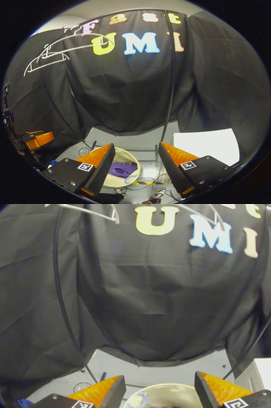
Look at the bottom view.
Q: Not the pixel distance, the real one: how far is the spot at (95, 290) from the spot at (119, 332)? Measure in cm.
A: 41.3 cm.
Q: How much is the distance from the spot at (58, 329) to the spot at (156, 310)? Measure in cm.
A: 71.6 cm.
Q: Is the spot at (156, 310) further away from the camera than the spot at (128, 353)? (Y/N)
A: N.
